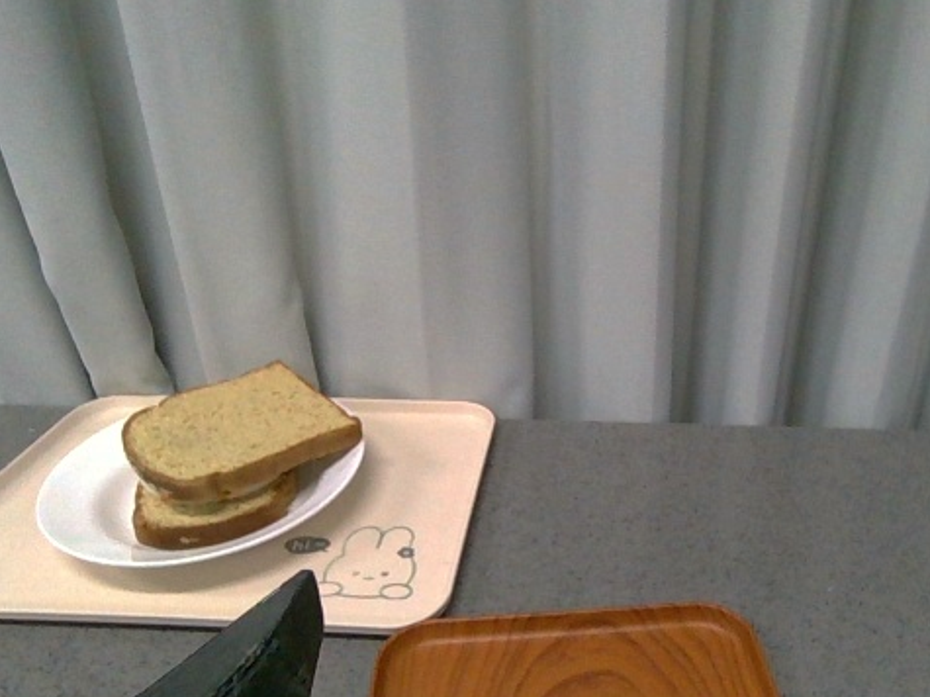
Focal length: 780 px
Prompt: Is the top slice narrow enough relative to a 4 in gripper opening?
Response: no

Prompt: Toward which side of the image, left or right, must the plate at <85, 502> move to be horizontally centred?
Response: right

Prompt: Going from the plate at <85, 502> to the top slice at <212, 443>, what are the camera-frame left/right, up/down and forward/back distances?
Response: 4.8 in to the right, 1.8 in up, 2.2 in back

